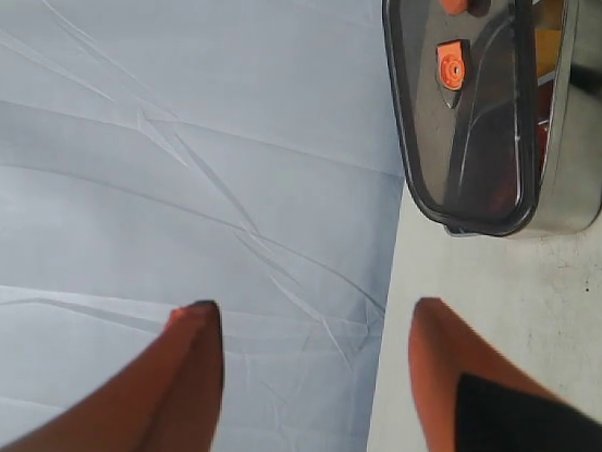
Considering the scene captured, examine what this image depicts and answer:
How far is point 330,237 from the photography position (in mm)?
814

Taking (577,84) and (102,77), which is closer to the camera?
(577,84)

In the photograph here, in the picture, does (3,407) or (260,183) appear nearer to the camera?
(3,407)

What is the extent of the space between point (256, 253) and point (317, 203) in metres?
0.121

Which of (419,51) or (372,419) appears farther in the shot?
(372,419)

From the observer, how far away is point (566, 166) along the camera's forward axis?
0.387m

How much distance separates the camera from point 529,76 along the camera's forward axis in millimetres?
357

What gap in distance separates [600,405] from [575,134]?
18.9 centimetres

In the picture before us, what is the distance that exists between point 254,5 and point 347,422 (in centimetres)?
63.6

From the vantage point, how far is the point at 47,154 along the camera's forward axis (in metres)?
0.723

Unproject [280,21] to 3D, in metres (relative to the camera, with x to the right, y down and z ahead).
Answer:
(-0.033, -0.322, 0.831)

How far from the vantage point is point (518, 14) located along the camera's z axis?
346 millimetres

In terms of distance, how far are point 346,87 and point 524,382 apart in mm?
806

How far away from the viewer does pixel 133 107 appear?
76.0 centimetres

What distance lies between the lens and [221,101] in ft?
2.604

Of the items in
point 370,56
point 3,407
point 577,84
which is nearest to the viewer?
point 577,84

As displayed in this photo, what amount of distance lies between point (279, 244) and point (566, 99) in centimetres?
47.9

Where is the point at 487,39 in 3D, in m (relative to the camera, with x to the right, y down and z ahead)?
(0.129, -0.129, 0.366)

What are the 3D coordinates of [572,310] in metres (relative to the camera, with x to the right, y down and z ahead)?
(0.206, 0.064, 0.411)

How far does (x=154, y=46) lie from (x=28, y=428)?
0.530 m

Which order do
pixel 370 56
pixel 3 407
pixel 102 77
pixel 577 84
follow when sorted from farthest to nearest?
pixel 370 56
pixel 102 77
pixel 3 407
pixel 577 84

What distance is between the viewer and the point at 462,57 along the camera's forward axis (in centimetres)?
38.5

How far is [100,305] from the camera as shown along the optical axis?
718 mm
